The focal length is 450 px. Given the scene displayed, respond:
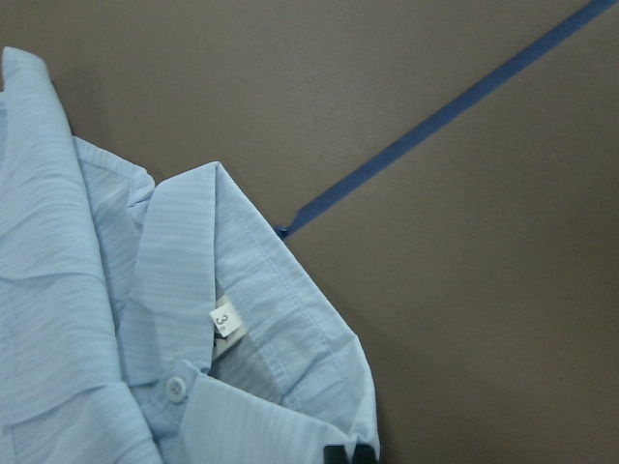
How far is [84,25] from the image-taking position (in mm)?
361

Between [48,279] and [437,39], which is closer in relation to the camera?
[48,279]

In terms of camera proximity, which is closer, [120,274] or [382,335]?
[382,335]

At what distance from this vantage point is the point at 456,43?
26.9 centimetres

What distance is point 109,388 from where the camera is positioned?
0.20 metres

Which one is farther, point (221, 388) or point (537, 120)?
point (537, 120)

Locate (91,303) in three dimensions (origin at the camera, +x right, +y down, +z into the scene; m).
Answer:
(-0.111, 0.037, 0.227)

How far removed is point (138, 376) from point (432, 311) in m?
0.15

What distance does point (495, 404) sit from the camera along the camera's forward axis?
19.1 cm

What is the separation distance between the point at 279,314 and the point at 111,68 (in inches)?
9.52

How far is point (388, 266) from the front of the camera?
0.23 metres

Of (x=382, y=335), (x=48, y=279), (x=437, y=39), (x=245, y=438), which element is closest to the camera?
(x=245, y=438)

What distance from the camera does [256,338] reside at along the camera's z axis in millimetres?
214

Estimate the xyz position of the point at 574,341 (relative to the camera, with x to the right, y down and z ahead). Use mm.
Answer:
(115, 48, 194)

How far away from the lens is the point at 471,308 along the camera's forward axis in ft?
0.68

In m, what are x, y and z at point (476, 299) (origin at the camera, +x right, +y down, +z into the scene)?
(0.078, 0.032, 0.210)

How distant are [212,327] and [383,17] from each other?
0.724 feet

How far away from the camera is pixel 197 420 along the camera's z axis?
0.20 meters

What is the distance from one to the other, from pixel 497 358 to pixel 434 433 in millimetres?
43

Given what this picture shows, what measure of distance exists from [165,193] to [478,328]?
0.18 m

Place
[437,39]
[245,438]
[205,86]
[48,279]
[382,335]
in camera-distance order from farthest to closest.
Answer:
1. [205,86]
2. [437,39]
3. [48,279]
4. [382,335]
5. [245,438]

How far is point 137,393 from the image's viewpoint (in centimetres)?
21.9

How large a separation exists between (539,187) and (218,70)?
8.50 inches
